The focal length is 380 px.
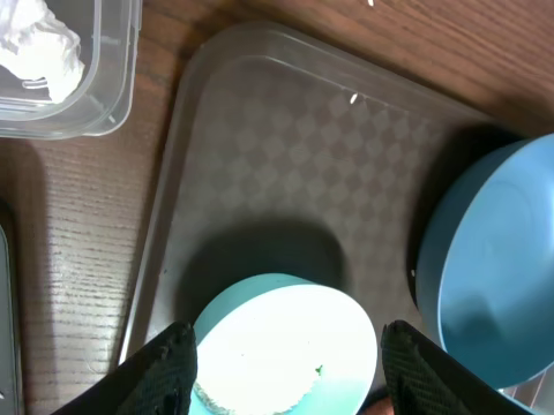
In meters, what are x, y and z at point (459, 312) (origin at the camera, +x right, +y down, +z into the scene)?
(0.158, 0.091, 0.317)

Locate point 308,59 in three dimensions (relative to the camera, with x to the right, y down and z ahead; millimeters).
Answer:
(19, -86, 218)

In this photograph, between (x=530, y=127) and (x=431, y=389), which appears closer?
(x=431, y=389)

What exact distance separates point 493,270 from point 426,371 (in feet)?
1.00

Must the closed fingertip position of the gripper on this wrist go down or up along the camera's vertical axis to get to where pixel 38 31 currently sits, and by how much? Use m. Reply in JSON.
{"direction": "up", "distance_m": 0.099}

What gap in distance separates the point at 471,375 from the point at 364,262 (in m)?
0.21

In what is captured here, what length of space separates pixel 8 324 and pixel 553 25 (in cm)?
42.6

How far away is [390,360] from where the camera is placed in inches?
3.49

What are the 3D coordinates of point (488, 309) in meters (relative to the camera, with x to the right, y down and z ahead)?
(0.190, 0.092, 0.329)

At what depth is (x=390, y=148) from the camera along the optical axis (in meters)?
0.26

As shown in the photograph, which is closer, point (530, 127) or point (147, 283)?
point (147, 283)

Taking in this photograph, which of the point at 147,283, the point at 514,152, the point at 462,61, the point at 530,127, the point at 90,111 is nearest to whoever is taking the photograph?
the point at 90,111

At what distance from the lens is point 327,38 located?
0.23 meters

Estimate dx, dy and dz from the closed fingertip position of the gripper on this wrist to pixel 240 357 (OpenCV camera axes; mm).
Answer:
(-24, 60, 139)

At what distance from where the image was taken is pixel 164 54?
0.637 feet

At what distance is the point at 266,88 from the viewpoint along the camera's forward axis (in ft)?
0.70

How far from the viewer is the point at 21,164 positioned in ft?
0.60

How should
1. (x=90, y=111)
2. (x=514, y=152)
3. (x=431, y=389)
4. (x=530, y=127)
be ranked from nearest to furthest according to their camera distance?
1. (x=431, y=389)
2. (x=90, y=111)
3. (x=514, y=152)
4. (x=530, y=127)

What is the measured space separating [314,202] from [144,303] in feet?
0.39

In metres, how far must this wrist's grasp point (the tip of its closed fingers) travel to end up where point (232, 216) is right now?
0.14

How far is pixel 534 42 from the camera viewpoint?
28.9cm

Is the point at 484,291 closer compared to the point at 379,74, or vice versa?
the point at 379,74

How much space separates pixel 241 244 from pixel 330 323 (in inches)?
2.98

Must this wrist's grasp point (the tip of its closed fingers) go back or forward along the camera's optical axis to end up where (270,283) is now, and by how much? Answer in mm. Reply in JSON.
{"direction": "forward", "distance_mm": 114}

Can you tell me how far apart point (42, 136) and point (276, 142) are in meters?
0.12

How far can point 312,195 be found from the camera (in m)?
0.24

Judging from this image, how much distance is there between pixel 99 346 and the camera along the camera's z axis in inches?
8.47
